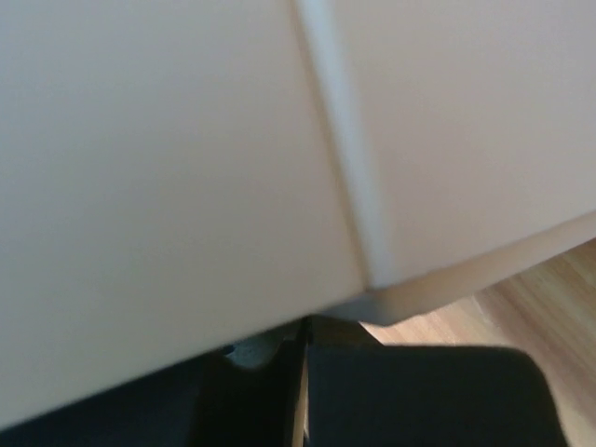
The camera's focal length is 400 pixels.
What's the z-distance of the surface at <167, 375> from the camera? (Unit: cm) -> 3.4 centimetres.
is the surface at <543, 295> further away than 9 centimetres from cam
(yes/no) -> Yes.
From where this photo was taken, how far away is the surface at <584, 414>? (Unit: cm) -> 10.5 centimetres.
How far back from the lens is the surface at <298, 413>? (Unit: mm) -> 56 millimetres.
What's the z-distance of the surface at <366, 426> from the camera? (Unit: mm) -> 29 millimetres.
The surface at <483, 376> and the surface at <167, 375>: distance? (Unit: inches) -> 1.0 inches.
